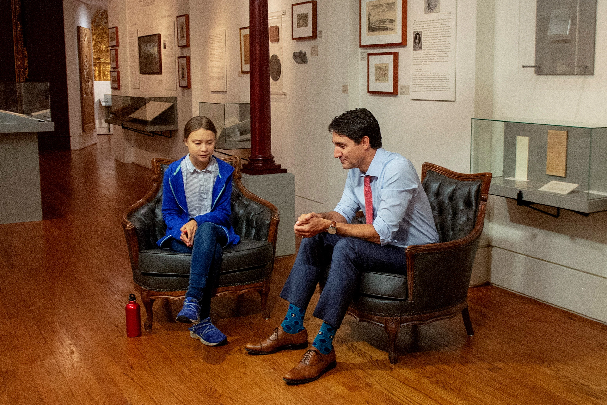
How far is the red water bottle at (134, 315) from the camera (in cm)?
363.7
